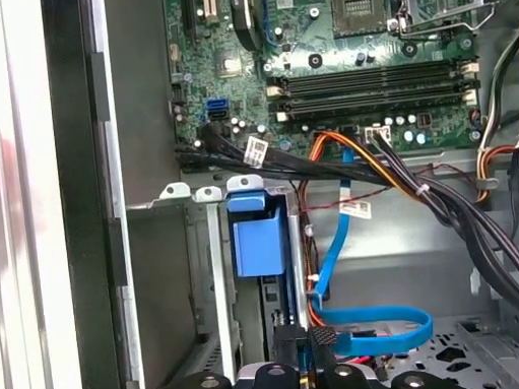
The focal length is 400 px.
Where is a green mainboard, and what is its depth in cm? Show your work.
Position in the image: (214, 67)
Opposite edges: (170, 48), (474, 48)
Span in the image = 474 - 170 = 304 px
Physical span ~ 24.5 cm
Distance from the camera = focal length * physical span / span in the image = 400 * 24.5 / 304 = 32.2 cm
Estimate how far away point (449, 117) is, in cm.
31.7
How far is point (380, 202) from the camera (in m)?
0.341
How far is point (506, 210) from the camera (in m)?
0.269
